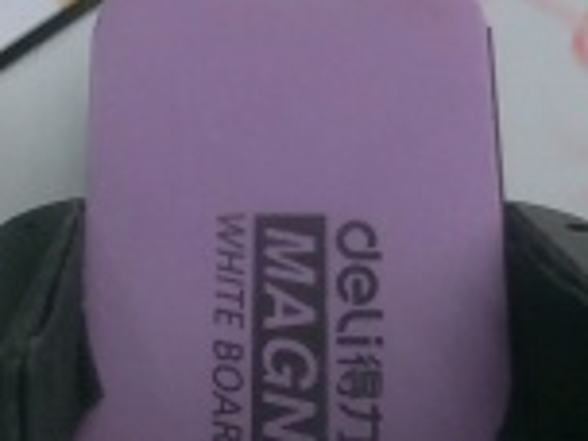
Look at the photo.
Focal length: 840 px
The range from the camera to the purple magnetic whiteboard eraser located at <295, 330> is 8.8 centimetres.
From the camera's viewpoint, the closer of the spot at <36, 98> and the spot at <261, 292> is the spot at <261, 292>.
The camera is separated from the spot at <481, 210> by 9.1 centimetres.
distance from the purple magnetic whiteboard eraser located at <295, 330> to the spot at <253, 168> is roughly 1.8 centimetres
The distance from the camera to the spot at <172, 183> is 8.9 centimetres.
Measured from the camera, the spot at <214, 249> is 8.8 centimetres away.
The spot at <253, 168> appears at a camera distance of 8.9 centimetres.
